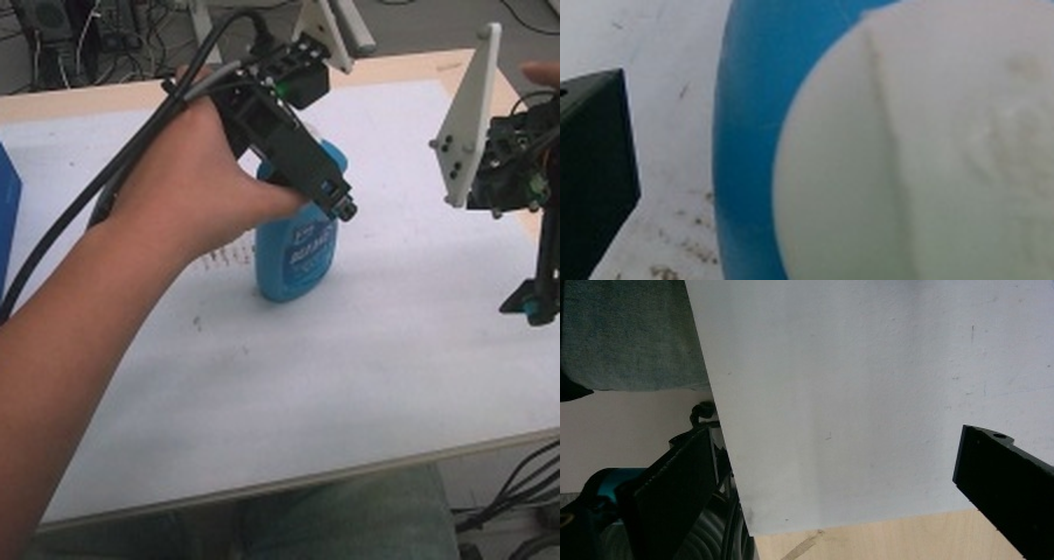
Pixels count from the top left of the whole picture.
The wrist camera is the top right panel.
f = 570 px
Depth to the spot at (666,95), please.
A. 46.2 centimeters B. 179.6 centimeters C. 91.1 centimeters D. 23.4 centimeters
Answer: D
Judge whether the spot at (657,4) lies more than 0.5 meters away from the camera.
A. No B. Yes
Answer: A
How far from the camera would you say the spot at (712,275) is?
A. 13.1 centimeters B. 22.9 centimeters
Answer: B
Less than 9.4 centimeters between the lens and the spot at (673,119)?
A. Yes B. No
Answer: B
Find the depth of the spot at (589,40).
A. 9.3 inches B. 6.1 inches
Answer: A
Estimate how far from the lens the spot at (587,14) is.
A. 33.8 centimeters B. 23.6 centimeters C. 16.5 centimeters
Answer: B
